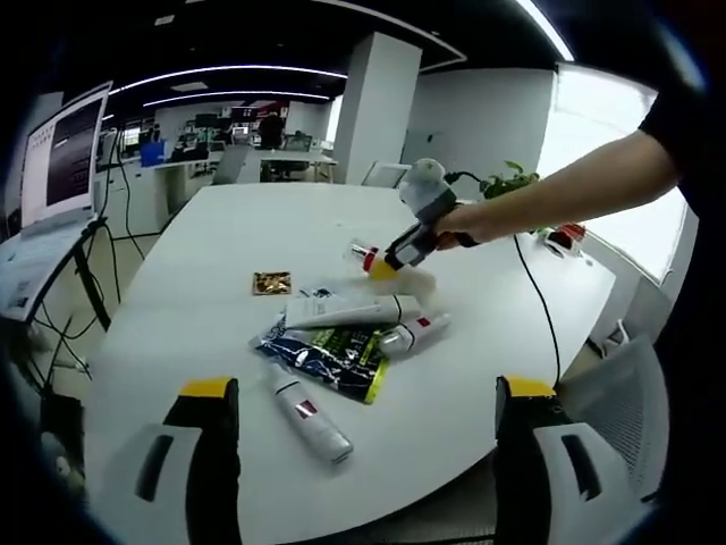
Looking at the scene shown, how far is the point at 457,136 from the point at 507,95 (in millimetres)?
982

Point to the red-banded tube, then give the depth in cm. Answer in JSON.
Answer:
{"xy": [410, 333], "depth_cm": 29.2}

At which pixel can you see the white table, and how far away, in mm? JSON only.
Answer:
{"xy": [226, 243], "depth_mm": 462}

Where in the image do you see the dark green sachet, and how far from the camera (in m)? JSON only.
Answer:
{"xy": [323, 358], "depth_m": 0.265}

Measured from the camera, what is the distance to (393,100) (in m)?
2.48

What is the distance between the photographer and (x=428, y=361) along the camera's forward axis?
0.957 feet

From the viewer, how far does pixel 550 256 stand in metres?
0.88

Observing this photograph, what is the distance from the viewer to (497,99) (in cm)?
211.1

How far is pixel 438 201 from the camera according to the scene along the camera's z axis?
0.31 meters

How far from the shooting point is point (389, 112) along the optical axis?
2.57m

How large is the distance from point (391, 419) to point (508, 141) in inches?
119.64

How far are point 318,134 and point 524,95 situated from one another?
5.63 metres

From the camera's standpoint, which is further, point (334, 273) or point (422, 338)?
point (334, 273)

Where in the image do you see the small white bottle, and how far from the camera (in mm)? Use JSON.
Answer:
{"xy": [309, 418], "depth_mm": 173}

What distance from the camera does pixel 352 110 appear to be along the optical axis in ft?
8.30

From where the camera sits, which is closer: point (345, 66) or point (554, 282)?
point (554, 282)

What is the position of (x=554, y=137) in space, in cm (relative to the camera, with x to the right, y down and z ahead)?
(198.6, -142.9, 168.0)

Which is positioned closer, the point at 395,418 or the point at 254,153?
the point at 395,418

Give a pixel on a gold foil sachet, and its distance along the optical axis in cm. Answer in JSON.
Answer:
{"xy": [271, 283], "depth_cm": 37.4}

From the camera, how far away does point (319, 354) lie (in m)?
0.27

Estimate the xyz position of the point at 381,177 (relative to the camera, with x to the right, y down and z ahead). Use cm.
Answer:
(8.0, -57.5, 139.3)

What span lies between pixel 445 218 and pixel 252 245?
0.39 metres
